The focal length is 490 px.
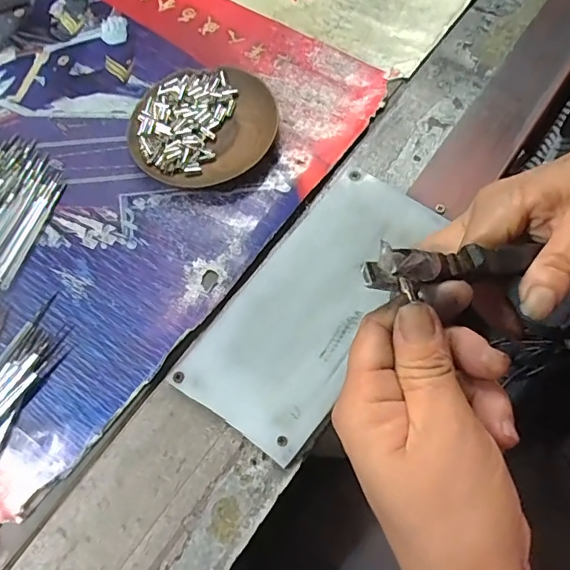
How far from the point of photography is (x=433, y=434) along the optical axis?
181mm

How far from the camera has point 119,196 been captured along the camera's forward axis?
376 mm

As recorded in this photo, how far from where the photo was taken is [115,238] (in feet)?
1.19

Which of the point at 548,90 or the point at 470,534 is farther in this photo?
the point at 548,90

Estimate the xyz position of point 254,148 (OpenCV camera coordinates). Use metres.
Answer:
(-0.023, -0.105, 0.378)

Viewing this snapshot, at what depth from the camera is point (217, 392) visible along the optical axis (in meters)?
0.31

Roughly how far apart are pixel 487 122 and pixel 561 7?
0.455 ft

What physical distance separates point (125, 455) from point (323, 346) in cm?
14.0

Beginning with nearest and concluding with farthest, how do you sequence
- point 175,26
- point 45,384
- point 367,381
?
1. point 367,381
2. point 45,384
3. point 175,26

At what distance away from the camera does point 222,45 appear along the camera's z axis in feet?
1.42

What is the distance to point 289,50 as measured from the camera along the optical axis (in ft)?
1.38

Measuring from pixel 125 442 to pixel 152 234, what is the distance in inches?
5.80

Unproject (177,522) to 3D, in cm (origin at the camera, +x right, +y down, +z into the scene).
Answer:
(-6.3, 13.9, 28.6)

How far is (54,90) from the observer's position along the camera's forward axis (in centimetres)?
42.1

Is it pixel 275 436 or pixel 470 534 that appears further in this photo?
pixel 275 436

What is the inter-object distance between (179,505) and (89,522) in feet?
0.18

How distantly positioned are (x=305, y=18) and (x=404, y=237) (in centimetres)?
23.0

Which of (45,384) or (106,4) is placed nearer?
(45,384)

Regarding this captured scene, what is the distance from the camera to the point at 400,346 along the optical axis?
0.20 meters

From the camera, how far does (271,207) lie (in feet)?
1.19

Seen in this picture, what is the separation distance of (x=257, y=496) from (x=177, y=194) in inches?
8.68

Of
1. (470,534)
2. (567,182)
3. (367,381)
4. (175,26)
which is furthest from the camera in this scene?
(175,26)

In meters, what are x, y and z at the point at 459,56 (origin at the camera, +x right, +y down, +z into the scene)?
(0.145, -0.190, 0.407)
